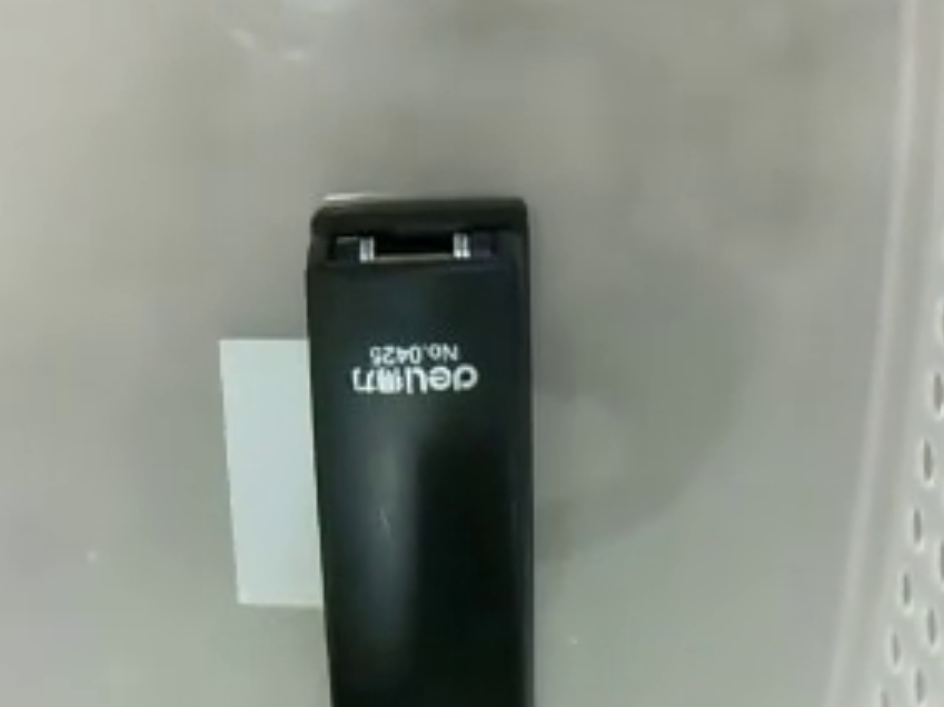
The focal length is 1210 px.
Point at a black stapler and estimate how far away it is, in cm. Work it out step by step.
Position in the image: (418, 595)
Opposite edges: (321, 595), (532, 595)
Apparent size = 532 − 321 = 211 px
Actual size ≈ 2.8 cm
Depth = focal length × actual size ÷ apparent size = 1210 × 2.8 ÷ 211 = 16.1 cm
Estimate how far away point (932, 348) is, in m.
0.179
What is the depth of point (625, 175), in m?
0.180
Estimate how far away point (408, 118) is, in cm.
17.8
